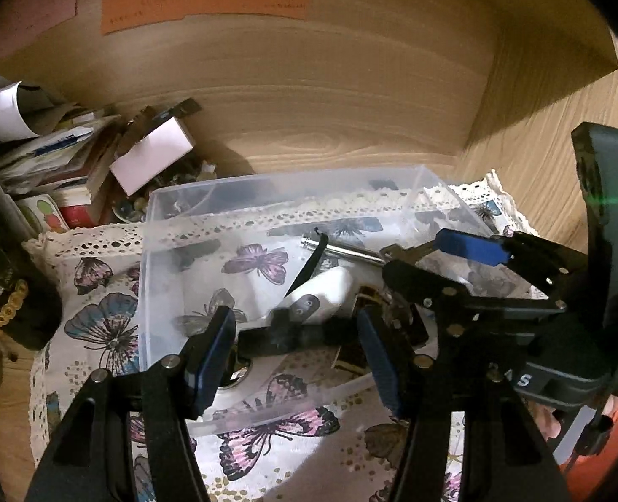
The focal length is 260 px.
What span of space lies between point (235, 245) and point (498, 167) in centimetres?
40.4

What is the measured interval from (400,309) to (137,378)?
182 millimetres

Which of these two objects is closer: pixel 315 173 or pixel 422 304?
pixel 422 304

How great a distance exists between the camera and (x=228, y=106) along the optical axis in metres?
0.233

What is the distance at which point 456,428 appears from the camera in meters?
0.139

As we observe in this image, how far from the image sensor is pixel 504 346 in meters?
0.071

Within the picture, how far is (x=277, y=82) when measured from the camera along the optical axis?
23.0 centimetres

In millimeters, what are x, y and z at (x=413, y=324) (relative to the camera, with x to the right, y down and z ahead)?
(86, 61, 195)

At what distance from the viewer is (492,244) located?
14.6 centimetres

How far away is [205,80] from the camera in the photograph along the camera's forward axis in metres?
0.202

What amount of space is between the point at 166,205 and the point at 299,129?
0.597ft

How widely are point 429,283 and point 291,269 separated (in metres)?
0.127

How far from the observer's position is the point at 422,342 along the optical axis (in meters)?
0.188

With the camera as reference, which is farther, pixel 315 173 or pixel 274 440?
pixel 315 173

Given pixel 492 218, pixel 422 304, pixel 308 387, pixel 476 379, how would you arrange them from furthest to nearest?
pixel 492 218
pixel 308 387
pixel 422 304
pixel 476 379

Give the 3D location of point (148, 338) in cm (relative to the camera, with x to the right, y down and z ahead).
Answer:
(-6.9, 3.9, 9.3)

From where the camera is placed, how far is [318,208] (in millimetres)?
270
